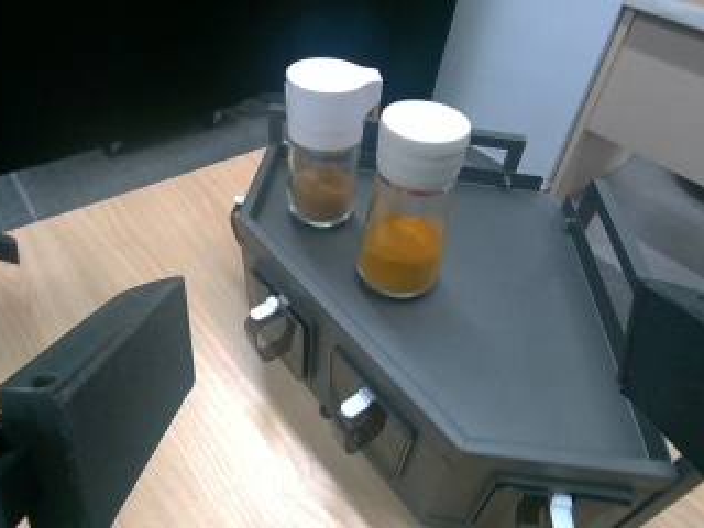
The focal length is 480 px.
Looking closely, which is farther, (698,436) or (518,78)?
(518,78)

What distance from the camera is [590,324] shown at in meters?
0.383

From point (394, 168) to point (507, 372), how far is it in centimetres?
16.8

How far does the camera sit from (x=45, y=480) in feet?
0.205

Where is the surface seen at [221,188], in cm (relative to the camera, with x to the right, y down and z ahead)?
(-19.4, -11.3, 71.5)

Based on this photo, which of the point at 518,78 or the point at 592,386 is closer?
the point at 592,386

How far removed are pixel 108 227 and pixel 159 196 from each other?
88 millimetres

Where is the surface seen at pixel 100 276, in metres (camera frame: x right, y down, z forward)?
(-0.300, 0.014, 0.575)

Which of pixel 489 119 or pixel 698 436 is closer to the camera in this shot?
pixel 698 436

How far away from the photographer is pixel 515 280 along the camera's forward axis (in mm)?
416

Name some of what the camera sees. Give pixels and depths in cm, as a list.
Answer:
- white spouted cap [331,144]: 38.7 cm
- round white cap [425,144]: 30.7 cm

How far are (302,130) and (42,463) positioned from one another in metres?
0.348

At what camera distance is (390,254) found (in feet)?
1.182

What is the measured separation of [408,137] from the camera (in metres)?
0.308

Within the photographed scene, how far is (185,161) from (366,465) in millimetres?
1769

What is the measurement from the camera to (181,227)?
645 mm

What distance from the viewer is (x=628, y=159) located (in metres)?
2.220

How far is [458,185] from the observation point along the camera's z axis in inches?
20.35
